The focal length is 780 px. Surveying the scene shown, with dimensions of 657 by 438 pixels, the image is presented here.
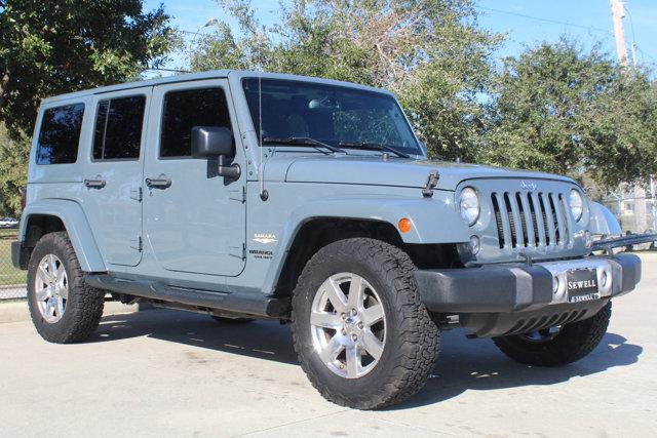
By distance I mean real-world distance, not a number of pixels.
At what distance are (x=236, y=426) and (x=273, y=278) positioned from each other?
1.03 m

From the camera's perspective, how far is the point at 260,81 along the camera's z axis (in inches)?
219

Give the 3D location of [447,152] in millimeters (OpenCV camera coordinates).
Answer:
(2403, -1352, 15734)

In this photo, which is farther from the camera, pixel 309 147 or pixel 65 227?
pixel 65 227

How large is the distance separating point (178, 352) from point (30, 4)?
6.59 m

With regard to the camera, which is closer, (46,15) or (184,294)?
(184,294)

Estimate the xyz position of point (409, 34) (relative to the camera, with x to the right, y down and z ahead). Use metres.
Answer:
(1.75, -4.02, 16.88)

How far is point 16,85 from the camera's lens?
522 inches

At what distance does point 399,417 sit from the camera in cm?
439

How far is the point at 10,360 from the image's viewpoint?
614 cm

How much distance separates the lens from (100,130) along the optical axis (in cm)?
663

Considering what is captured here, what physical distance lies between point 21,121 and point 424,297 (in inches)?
494

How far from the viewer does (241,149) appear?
207 inches

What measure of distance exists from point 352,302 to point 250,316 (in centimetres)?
108

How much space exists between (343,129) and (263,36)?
11.9 m

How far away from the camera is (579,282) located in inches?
181

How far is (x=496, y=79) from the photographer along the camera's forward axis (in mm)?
18375

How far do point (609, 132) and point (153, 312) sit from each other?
1660 cm

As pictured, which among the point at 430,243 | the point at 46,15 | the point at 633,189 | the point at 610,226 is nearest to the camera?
the point at 430,243

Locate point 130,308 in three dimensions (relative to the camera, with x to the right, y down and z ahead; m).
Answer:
(-2.24, 1.01, 8.81)

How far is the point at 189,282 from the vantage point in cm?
560

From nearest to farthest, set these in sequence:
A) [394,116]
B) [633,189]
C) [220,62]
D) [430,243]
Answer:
[430,243]
[394,116]
[220,62]
[633,189]

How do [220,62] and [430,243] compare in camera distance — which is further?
[220,62]
